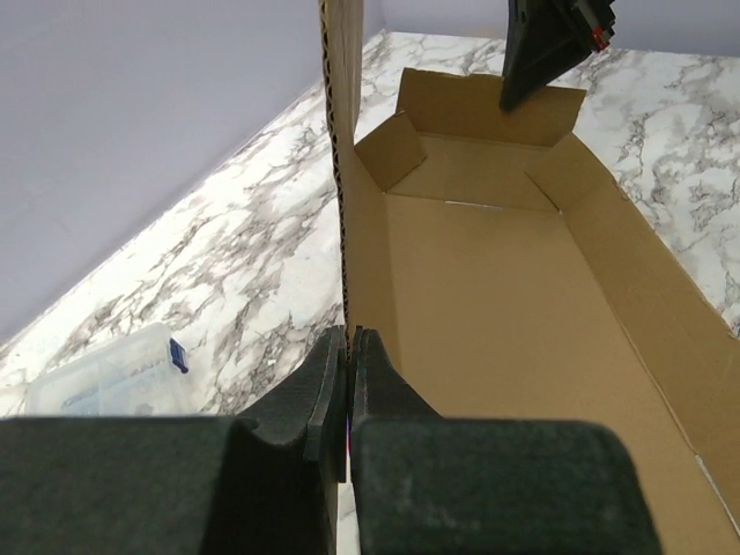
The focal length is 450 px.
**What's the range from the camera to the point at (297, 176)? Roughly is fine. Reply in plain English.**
That's 24 inches.

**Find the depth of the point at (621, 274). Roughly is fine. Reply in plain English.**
The point at (621, 274) sits about 14 inches away.

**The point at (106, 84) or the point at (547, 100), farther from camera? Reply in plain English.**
The point at (106, 84) is the more distant one.

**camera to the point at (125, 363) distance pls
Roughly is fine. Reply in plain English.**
Roughly 16 inches.

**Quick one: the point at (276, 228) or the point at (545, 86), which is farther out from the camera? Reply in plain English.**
The point at (276, 228) lies farther out.

